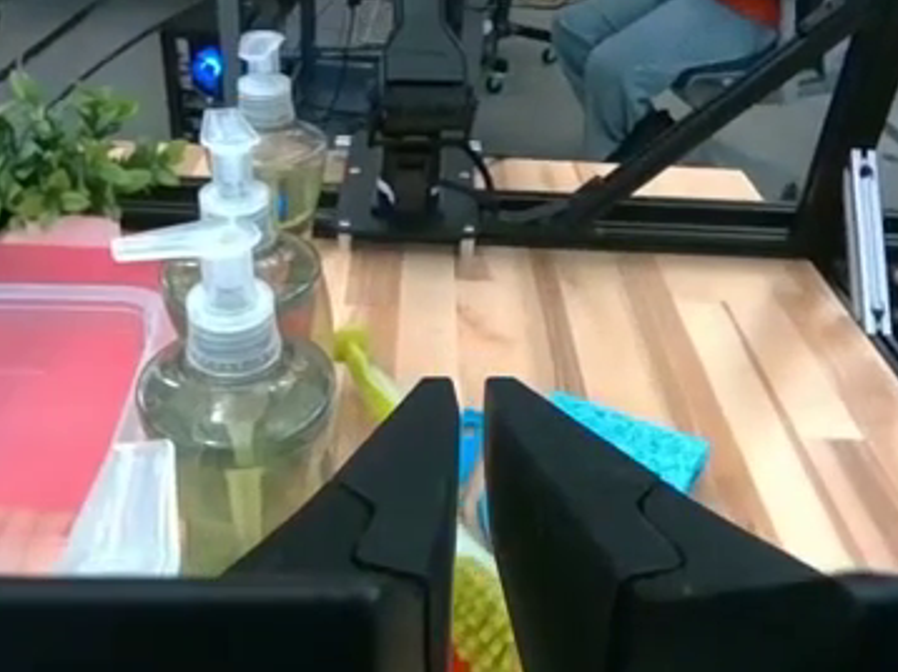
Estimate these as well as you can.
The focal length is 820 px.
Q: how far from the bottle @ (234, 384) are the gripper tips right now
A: The distance separating the bottle @ (234, 384) from the fingertips is 5.2 in.
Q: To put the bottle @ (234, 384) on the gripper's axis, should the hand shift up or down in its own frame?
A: In the gripper's frame, the vertical direction toward the bottle @ (234, 384) is down.
